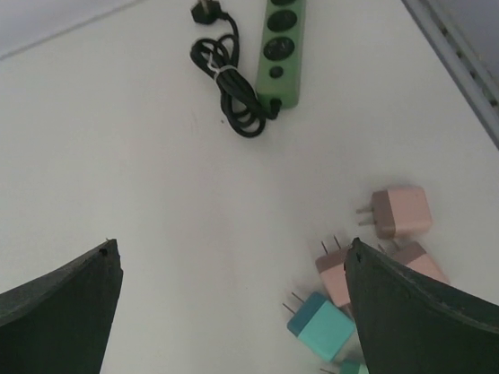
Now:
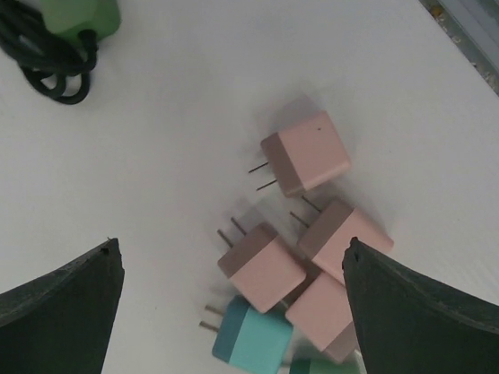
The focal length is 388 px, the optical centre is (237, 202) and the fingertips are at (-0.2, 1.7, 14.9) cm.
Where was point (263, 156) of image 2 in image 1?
[367, 207]
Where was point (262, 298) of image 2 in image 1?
[340, 295]
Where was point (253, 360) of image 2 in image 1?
[319, 339]
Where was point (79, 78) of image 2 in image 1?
[258, 124]
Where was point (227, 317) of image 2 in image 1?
[306, 303]
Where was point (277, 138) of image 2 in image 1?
[386, 193]
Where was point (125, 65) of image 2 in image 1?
[289, 130]
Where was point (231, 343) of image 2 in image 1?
[304, 323]
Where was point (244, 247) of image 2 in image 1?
[337, 256]
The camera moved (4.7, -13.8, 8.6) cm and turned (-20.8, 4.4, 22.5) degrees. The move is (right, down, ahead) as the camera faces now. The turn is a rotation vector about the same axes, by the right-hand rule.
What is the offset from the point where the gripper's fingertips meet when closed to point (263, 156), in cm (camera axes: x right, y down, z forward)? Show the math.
Same point in image 1: (367, 207)
Lens distortion: small
Without the rotation = (367, 207) rotated by (20.8, -4.4, -22.5) degrees = (308, 16)
Parallax in y = 16 - 156 = -140 px
Pixels from centre = 16 - 202 = -186 px
Depth = (focal length * move down - pixels from centre * move ahead) / parallax = (388 * (-13.8) - (-186) * 8.6) / (-140) = (-5354.4 - (-1599.6)) / (-140) = -3754.8 / (-140) = 26.8 cm
Right of the camera = (x - centre x) * depth / focal length = (263 - 237) * 26.8 / 388 = 1.8 cm
Down from the camera = (y - centre y) * depth / focal length = (156 - 202) * 26.8 / 388 = -3.2 cm
From the fingertips = (right, down, depth) - fingertips = (1.8, -3.2, 26.8) - (-0.2, 1.7, 14.9) = (2.0, -4.9, 11.9) cm
Between the fingers? no
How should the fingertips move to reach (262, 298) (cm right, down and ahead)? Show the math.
Same point in image 1: (340, 295)
Lens distortion: small
Without the rotation = (340, 295) rotated by (20.8, -4.4, -22.5) degrees = (309, 115)
Parallax in y = 115 - 298 = -183 px
Pixels from centre = 115 - 202 = -87 px
Depth = (focal length * move down - pixels from centre * move ahead) / parallax = (388 * (-13.8) - (-87) * 8.6) / (-183) = (-5354.4 - (-748.2)) / (-183) = -4606.2 / (-183) = 25.2 cm
Right of the camera = (x - centre x) * depth / focal length = (262 - 237) * 25.2 / 388 = 1.6 cm
Down from the camera = (y - centre y) * depth / focal length = (298 - 202) * 25.2 / 388 = 6.2 cm
From the fingertips = (right, down, depth) - fingertips = (1.6, 6.2, 25.2) - (-0.2, 1.7, 14.9) = (1.8, 4.5, 10.3) cm
Between the fingers? no
